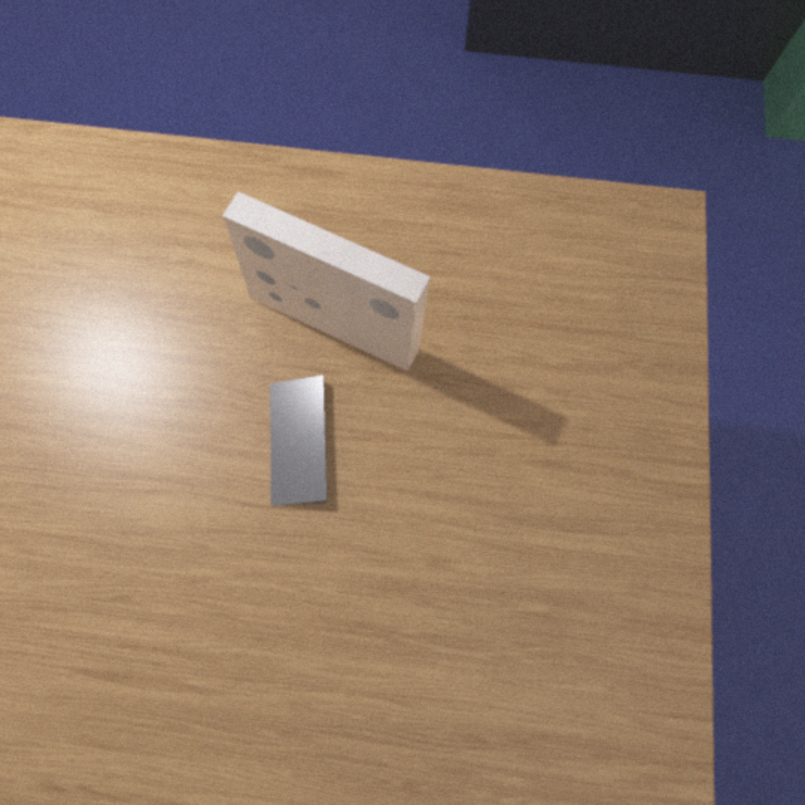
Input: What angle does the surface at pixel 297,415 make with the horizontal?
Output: 16 deg
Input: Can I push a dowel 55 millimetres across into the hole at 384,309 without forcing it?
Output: no
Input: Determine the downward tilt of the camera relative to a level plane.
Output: 71 deg
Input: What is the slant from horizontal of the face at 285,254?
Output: 90 deg
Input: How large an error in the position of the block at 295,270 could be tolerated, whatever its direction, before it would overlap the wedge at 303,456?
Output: 52 millimetres
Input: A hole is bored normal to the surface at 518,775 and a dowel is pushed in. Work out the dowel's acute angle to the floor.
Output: 90 deg
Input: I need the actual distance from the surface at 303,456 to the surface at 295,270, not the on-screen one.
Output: 195 millimetres
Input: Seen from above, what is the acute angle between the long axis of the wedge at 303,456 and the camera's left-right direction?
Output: 86 deg
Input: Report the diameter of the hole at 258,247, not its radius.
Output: 35 millimetres
